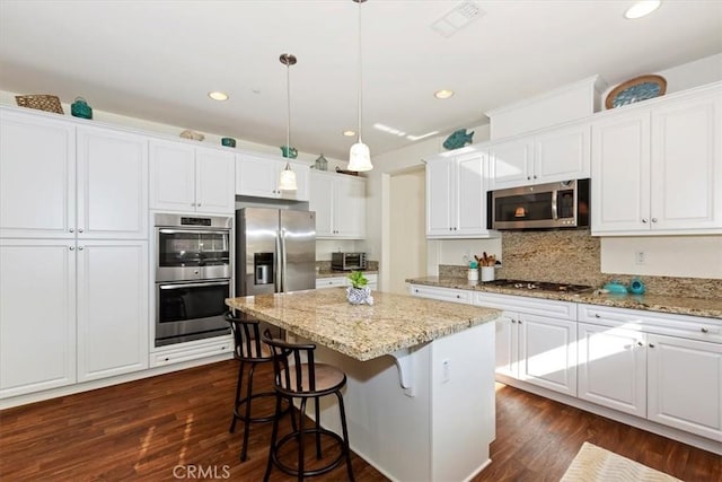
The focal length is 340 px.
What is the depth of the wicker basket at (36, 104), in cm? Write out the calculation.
Opposite edges: (15, 97), (61, 105)
Physical size ≈ 39.0 cm
Apparent size = sqrt((61 - 15)^2 + (105 - 97)^2) = 47 px
Depth = focal length * physical size / apparent size = 340 * 39.0 / 47 = 282.1 cm
